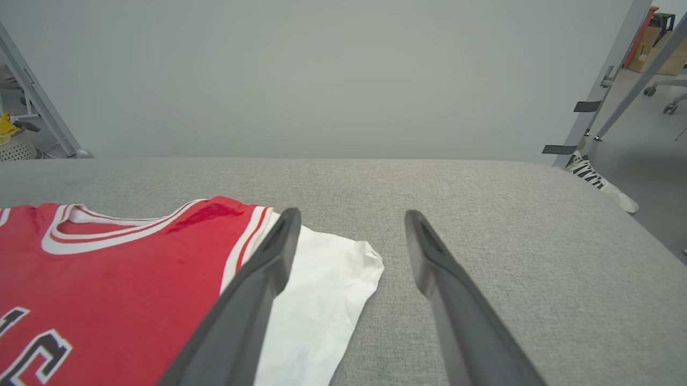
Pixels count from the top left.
Using depth, how far is the point at <598, 336> from the point at <90, 204> in centimetres? Just the number.
48.3
How far does the camera sit from the point at <447, 173> in centimetres? Just the number.
34.3
Is the point at <243, 103> further back in the scene than the point at <90, 204>?
yes
Does the point at <475, 116> or the point at <598, 336> sit farther from the camera?
point at <475, 116>
Give an estimate of the distance between the point at <78, 188> and the point at <447, 173>. I need it in centimetres. Just the number.
47.1
Which is nearer to the camera, would you say: the point at <78, 188> or the point at <314, 75>?
point at <78, 188>
